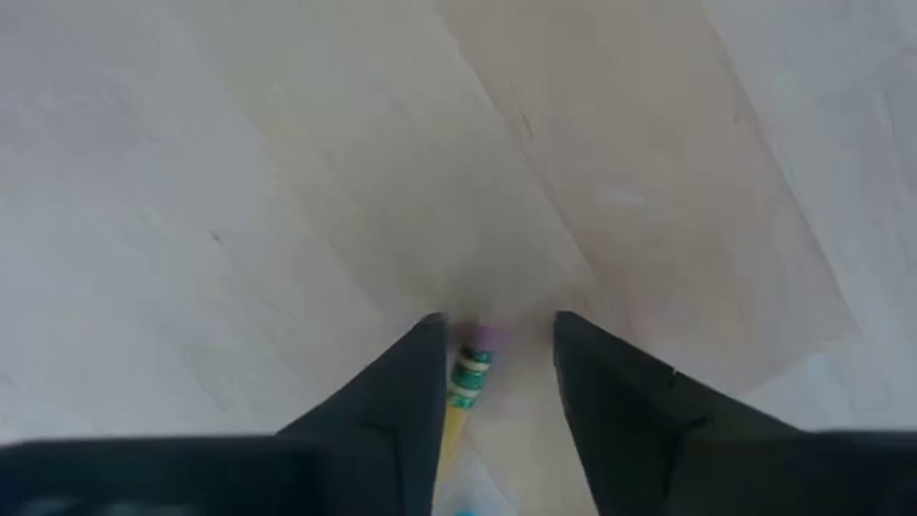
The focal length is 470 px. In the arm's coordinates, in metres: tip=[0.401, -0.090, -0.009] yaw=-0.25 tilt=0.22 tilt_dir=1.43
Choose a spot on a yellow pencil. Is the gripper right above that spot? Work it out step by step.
Yellow pencil: at (469, 380)
Going straight down, the gripper lands at: (503, 337)
Gap right in the image ≈ -0.008 m
Gap up in the image ≈ -0.006 m
Image right, in the arm's axes = (cos(yaw), sin(yaw)) = (cos(-0.25), sin(-0.25)) = (0.969, -0.247)
Image up, in the arm's axes = (-sin(yaw), cos(yaw)) = (0.247, 0.969)
Move = gap right · image right + gap up · image up = -0.008 · (0.969, -0.247) + (-0.006) · (0.247, 0.969) = (-0.009, -0.004) m
Goal = tip + move = (0.401, -0.090) + (-0.009, -0.004) = (0.392, -0.094) m
Length of the move = √((-0.009)² + (-0.004)²) = 0.010 m
Lined up (within 0.02 m)? 0.010 < 0.02, so yes
